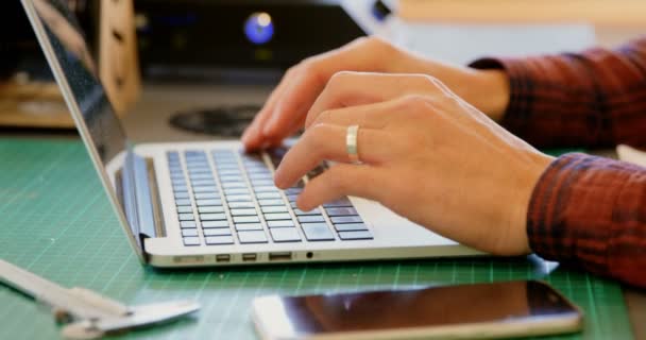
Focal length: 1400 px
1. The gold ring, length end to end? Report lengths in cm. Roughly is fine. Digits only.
2
